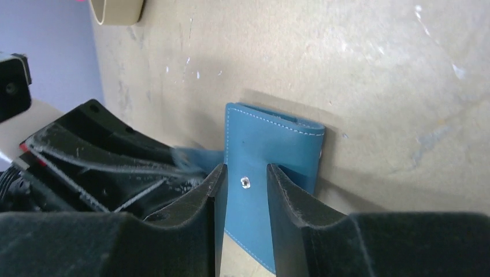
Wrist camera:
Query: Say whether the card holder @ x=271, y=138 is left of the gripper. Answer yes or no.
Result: No.
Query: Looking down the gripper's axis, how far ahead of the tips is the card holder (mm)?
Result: 14 millimetres.
